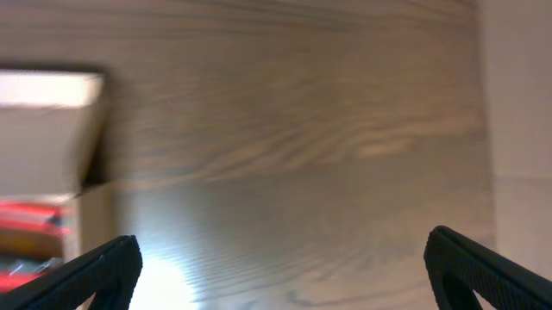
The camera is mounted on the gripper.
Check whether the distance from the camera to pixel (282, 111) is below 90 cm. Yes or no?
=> yes
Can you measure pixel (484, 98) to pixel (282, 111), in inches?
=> about 14.7 in
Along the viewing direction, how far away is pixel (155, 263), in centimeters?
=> about 36.3 cm
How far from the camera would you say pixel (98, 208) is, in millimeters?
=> about 319 mm
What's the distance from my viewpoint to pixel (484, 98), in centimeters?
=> about 49.1 cm
